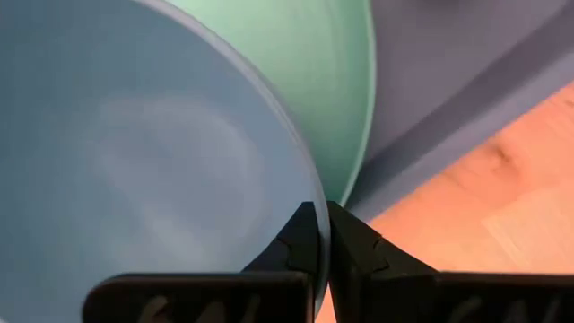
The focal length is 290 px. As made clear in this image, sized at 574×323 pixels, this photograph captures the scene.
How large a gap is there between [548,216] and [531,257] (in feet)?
0.070

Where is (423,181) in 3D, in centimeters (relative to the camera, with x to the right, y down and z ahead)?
(5.9, 0.8, 12.6)

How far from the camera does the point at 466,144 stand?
11.9cm

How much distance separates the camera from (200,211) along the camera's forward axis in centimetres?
13.2

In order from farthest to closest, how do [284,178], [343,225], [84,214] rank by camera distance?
1. [84,214]
2. [284,178]
3. [343,225]

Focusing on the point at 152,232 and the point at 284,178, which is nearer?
the point at 284,178

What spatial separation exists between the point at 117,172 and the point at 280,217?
7.8 cm

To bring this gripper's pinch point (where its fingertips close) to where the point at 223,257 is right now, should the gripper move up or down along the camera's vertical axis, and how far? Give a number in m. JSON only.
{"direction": "down", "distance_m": 0.024}

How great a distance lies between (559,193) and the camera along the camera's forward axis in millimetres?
130

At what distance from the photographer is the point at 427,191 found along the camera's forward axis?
0.146m

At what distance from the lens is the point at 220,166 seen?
0.410 feet

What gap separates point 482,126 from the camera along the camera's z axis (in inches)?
4.58

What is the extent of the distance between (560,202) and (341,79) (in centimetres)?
11.5

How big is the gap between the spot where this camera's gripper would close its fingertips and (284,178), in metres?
0.017

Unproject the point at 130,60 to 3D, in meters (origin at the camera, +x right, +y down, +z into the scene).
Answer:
(-0.059, -0.038, 0.108)

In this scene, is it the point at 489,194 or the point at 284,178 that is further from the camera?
the point at 489,194

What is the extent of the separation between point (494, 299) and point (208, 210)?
0.114m

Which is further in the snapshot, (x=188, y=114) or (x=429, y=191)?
(x=429, y=191)

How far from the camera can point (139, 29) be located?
0.098 meters

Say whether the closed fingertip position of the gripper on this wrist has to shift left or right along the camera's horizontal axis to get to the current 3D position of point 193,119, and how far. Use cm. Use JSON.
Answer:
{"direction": "left", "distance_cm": 5.0}

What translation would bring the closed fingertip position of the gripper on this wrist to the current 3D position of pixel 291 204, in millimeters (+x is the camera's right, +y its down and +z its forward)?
(-9, -2, 4)

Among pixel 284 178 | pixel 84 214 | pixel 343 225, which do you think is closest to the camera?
pixel 343 225

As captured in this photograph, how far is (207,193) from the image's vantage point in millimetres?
129

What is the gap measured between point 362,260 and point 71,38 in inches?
4.82

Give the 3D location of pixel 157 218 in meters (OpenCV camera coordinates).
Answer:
(-0.061, 0.026, 0.135)

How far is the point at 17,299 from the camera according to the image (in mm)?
121

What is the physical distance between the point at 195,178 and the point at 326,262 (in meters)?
0.072
